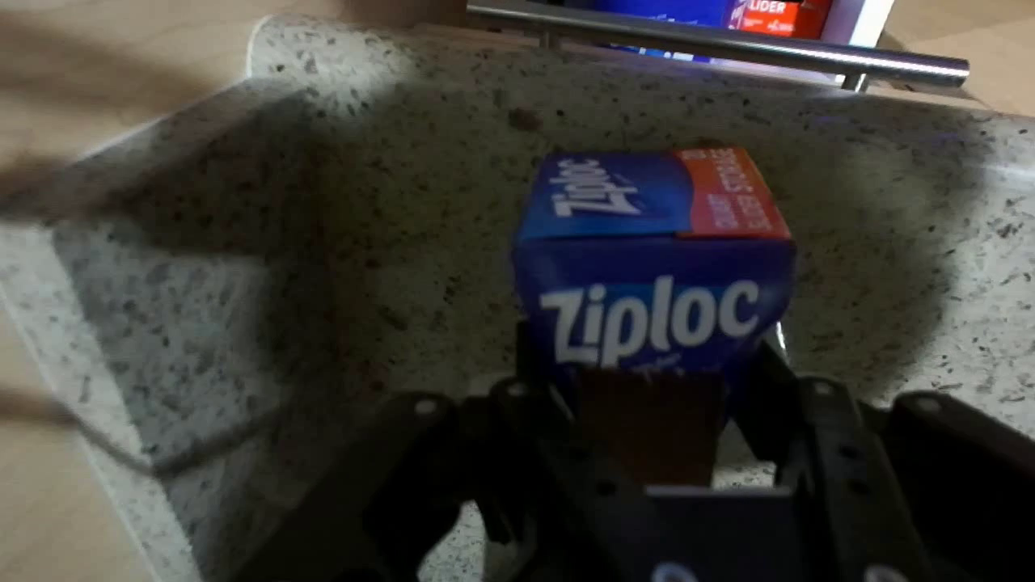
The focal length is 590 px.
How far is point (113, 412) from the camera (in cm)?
14.7
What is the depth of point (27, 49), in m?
0.126
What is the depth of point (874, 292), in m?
0.199
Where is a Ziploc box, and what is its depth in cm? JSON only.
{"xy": [656, 245], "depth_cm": 12.4}
